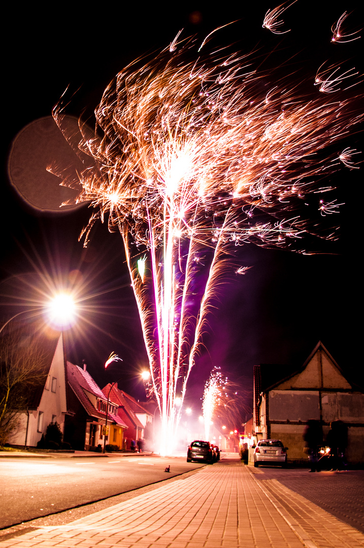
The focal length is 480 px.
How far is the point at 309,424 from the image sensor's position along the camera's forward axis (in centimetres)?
1994

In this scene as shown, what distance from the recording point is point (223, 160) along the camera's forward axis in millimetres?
16047

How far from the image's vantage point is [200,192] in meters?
17.5

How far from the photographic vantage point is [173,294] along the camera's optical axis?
838 inches

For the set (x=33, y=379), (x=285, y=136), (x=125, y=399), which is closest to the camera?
(x=285, y=136)

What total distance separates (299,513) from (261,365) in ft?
126

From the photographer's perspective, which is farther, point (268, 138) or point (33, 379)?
point (33, 379)

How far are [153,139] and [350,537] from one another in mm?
13386

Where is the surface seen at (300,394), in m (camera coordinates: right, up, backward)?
(8.36, -8.53, -33.91)

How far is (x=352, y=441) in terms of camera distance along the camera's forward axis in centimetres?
3175

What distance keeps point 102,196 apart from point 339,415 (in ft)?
79.9

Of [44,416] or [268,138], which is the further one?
[44,416]

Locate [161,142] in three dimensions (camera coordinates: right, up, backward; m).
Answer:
(-0.69, 4.48, -16.30)

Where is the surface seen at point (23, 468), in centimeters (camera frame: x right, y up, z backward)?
(-437, -533, -1317)

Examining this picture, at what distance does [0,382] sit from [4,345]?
2370mm

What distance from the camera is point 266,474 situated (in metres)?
18.5

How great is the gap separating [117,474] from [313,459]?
914 cm

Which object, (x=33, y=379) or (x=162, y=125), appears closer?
(x=162, y=125)

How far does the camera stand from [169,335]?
2139 cm

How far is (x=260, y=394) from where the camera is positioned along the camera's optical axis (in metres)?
40.2

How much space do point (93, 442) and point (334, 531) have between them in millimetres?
42144

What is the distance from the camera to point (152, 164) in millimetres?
16875

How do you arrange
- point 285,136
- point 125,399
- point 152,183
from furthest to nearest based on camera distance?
point 125,399, point 152,183, point 285,136
